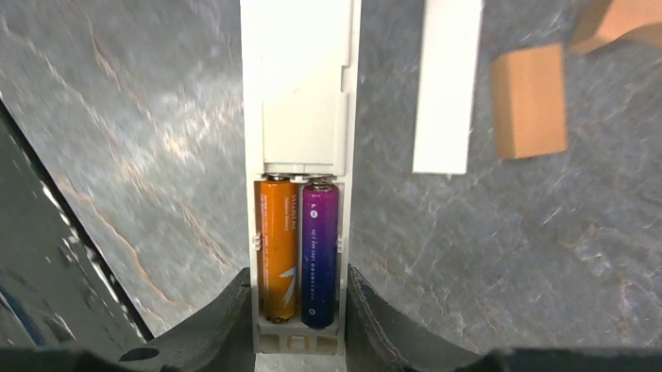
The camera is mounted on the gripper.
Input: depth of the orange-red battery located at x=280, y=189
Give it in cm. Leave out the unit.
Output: 11.3
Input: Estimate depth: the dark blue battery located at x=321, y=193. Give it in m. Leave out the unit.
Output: 0.112
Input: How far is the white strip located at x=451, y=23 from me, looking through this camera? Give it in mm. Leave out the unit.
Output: 209
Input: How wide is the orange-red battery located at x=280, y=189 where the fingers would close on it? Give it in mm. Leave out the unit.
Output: 10
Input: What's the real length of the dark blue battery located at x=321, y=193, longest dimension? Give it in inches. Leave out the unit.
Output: 1.8
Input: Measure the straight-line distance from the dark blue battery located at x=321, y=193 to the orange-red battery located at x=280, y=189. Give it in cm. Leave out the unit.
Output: 1.1
